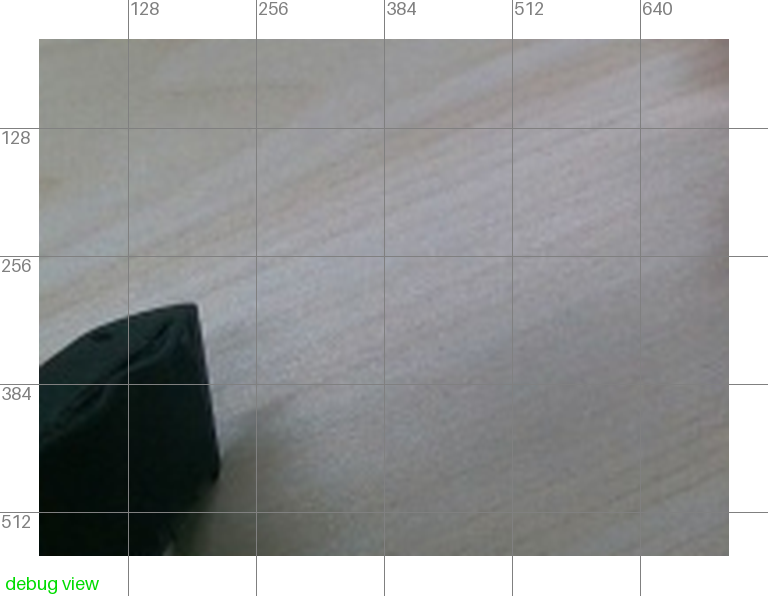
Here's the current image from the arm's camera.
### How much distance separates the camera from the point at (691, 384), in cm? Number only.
9.7

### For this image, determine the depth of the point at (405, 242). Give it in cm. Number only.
11.3

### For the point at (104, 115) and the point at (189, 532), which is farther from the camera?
point at (104, 115)

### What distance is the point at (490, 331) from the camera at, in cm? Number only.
10.5

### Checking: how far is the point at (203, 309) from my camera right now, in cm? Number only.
11.3

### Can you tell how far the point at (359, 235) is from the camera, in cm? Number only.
11.5

